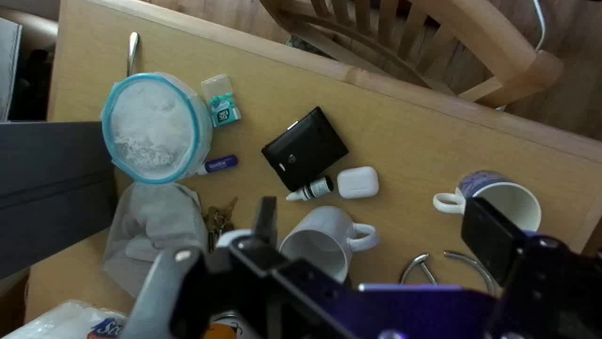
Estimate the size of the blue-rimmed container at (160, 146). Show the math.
Actual span ≈ 15.7 cm
Opposite edges: (143, 73), (170, 181)
Apparent span = sqrt((170 - 143)^2 + (181 - 73)^2) = 111 px
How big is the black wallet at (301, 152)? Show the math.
Actual span ≈ 10.7 cm
Opposite edges: (276, 172), (334, 129)
Apparent span = sqrt((334 - 276)^2 + (172 - 129)^2) = 72 px
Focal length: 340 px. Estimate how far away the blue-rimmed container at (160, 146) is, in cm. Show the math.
Depth = focal length * actual span / apparent span = 340 * 15.7 / 111 = 48.1 cm
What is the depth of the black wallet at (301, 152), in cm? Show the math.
Depth = focal length * actual span / apparent span = 340 * 10.7 / 72 = 50.5 cm
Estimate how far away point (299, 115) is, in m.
0.53
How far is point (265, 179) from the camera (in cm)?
56.0
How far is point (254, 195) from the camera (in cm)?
57.1
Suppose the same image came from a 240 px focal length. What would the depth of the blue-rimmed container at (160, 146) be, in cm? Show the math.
Depth = focal length * actual span / apparent span = 240 * 15.7 / 111 = 33.9 cm
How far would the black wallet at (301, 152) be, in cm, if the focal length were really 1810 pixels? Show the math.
Depth = focal length * actual span / apparent span = 1810 * 10.7 / 72 = 269.0 cm
